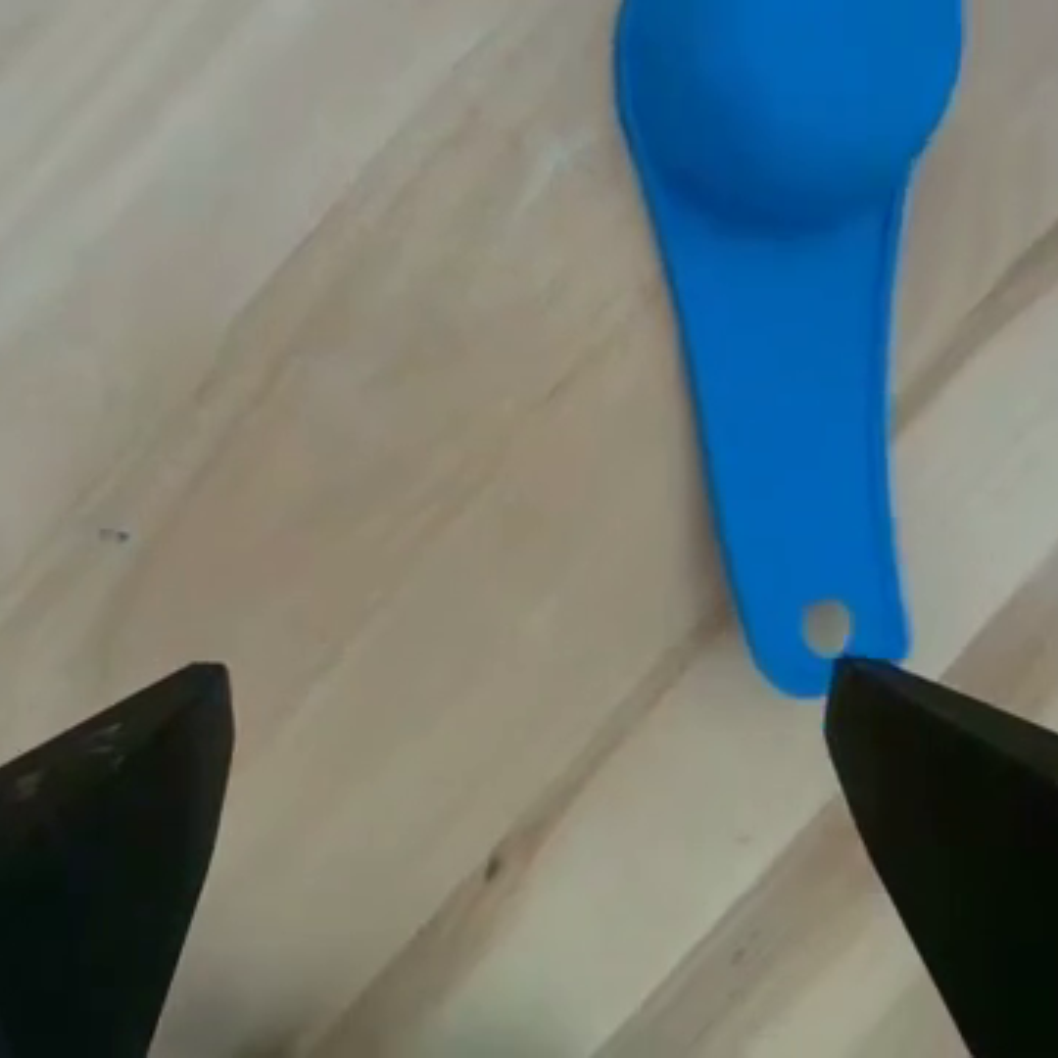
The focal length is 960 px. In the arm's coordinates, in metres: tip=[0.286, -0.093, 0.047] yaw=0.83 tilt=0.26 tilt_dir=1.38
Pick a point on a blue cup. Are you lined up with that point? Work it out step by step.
Blue cup: pixel (792, 280)
Where the gripper would land: (443, 588)
Gap right in the picture ≈ 0.058 m
Gap up in the picture ≈ 0.050 m
Picture right, in the arm's axes = (cos(yaw), sin(yaw)) = (cos(0.83), sin(0.83)) = (0.675, 0.738)
Picture up, in the arm's axes = (-sin(yaw), cos(yaw)) = (-0.738, 0.675)
Move = gap right × picture right + gap up × picture up = 0.058 × (0.675, 0.738) + 0.050 × (-0.738, 0.675) = (0.002, 0.077) m
Goal = tip + move = (0.286, -0.093) + (0.002, 0.077) = (0.288, -0.016) m
Distance to move = √(0.002² + 0.077²) = 0.077 m
Lined up (within 0.02 m)? 0.077 ≥ 0.02, so no
